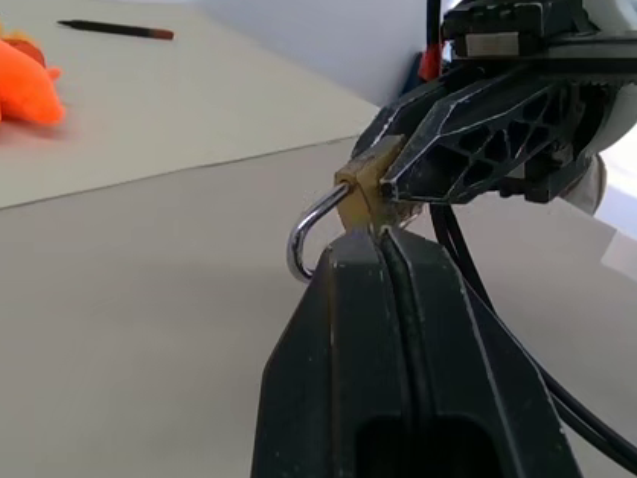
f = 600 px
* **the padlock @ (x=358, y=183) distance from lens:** 13.4 centimeters
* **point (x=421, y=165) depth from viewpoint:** 14.3 centimeters
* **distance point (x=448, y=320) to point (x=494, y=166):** 10.3 centimeters
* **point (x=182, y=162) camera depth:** 44.6 centimeters
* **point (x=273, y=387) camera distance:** 6.6 centimeters
